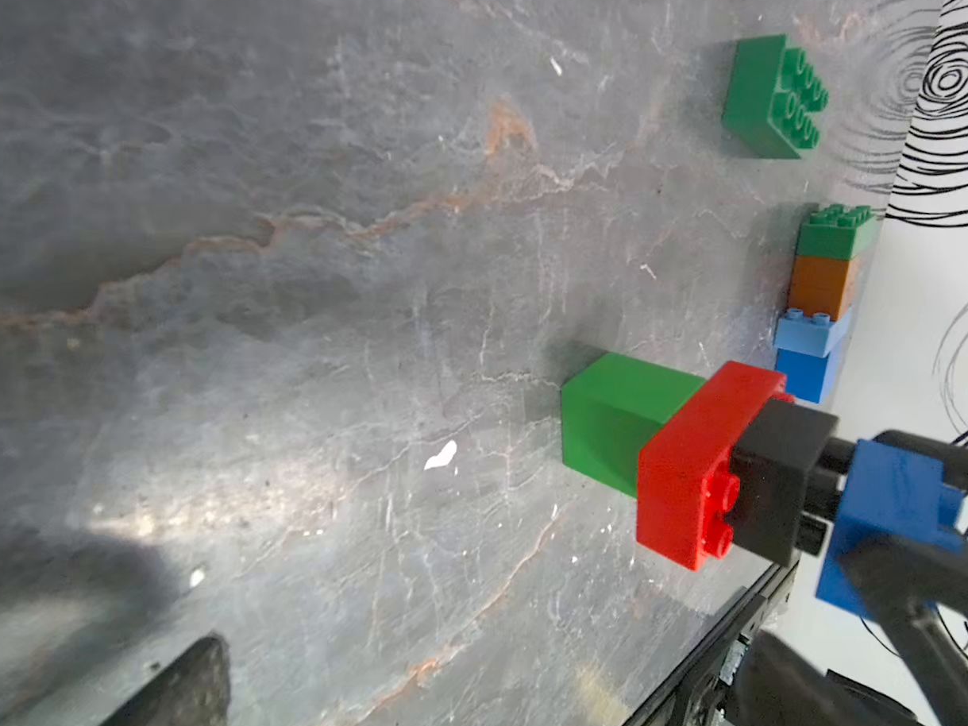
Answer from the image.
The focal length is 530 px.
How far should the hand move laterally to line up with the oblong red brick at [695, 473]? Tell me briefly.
Best guess: 5.6 cm to the right.
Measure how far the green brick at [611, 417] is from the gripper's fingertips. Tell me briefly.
9.5 cm from the fingertips.
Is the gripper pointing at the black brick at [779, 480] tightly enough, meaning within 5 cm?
No
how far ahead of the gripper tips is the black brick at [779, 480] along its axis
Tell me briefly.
5.0 cm in the pointing direction.
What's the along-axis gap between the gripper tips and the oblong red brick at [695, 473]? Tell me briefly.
About 5.0 cm.
